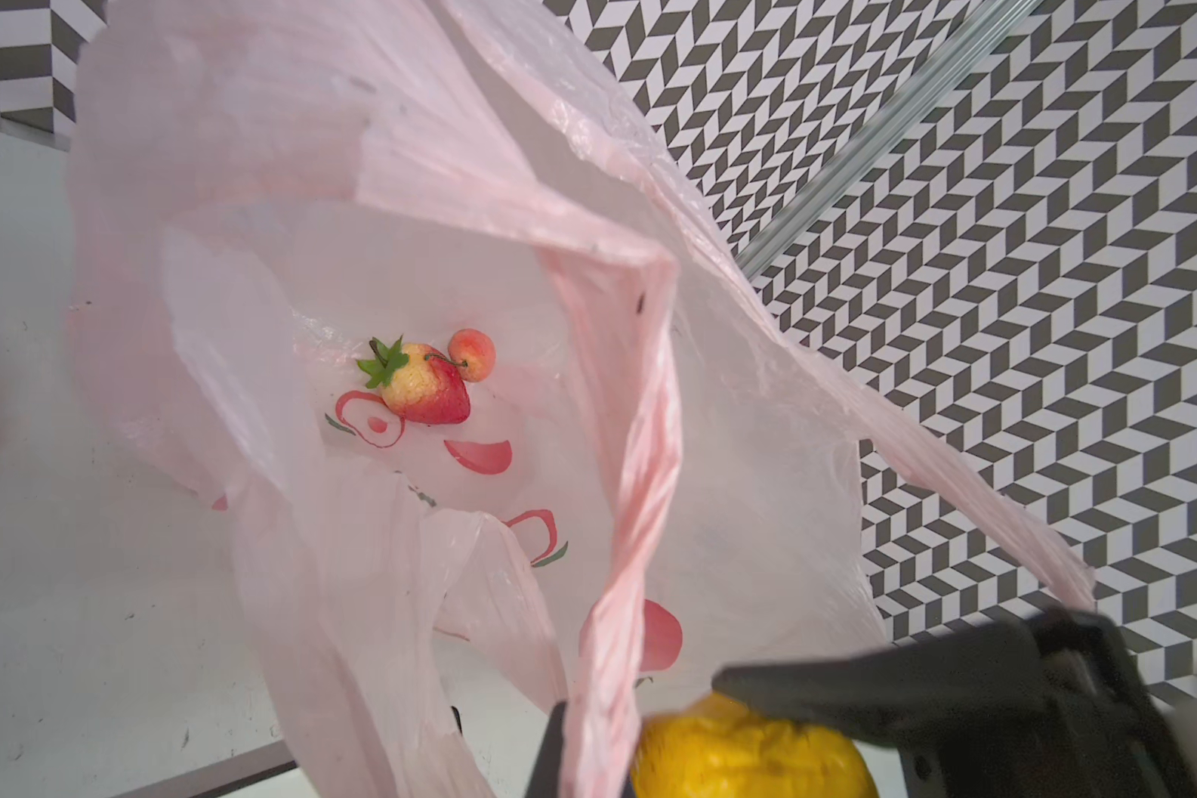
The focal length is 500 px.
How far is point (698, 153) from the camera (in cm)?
56.4
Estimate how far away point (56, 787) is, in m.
0.195
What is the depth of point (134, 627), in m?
0.234
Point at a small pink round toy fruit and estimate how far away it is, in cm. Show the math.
Pixel: (471, 354)
Edges: (457, 331), (489, 376)
Apparent size = sqrt((489 - 457)**2 + (376 - 331)**2) = 55 px
Real size ~ 4.3 cm
Depth = focal length * real size / apparent size = 500 * 4.3 / 55 = 39.1 cm
